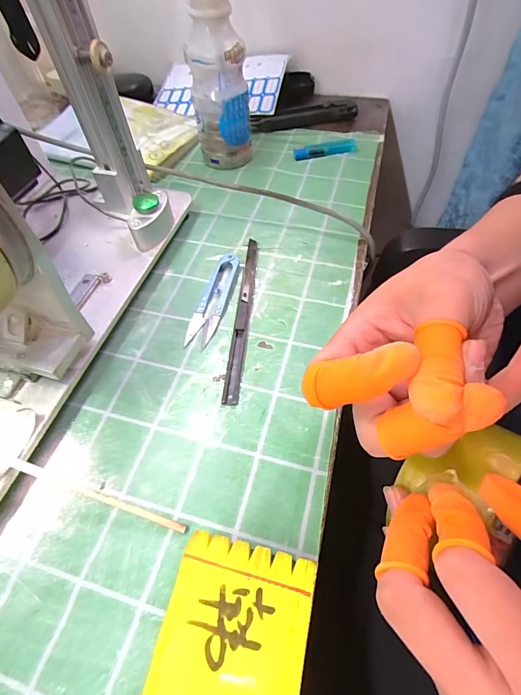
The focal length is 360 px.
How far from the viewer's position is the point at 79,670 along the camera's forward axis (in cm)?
18.1

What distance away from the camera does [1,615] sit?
195mm

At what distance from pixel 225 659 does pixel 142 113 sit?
1.904ft

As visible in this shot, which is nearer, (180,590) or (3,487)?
(180,590)

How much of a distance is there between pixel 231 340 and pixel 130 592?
0.581 ft

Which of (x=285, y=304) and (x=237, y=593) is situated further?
(x=285, y=304)

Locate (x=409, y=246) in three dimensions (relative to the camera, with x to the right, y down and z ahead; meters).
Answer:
(0.173, -0.117, 0.414)

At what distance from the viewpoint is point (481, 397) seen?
142mm

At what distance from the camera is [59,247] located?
0.335 metres

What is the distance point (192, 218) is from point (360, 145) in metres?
0.244

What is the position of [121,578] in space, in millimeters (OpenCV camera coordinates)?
(-79, 131, 202)

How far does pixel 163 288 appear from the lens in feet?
1.081

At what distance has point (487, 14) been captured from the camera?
0.452 metres

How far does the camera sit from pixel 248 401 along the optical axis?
0.261 meters

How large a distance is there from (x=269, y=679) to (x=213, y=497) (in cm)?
9.2

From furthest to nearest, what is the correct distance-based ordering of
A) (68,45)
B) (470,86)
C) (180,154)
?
(470,86) → (180,154) → (68,45)

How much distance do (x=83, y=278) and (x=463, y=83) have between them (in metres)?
0.603

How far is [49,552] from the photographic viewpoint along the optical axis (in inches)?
8.30

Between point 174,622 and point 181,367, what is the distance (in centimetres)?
16.1

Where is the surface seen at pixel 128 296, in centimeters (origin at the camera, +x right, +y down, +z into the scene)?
(-11.1, -4.3, 30.1)

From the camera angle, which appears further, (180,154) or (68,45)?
(180,154)

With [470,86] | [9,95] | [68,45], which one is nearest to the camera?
[68,45]

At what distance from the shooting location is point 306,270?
33.5 cm
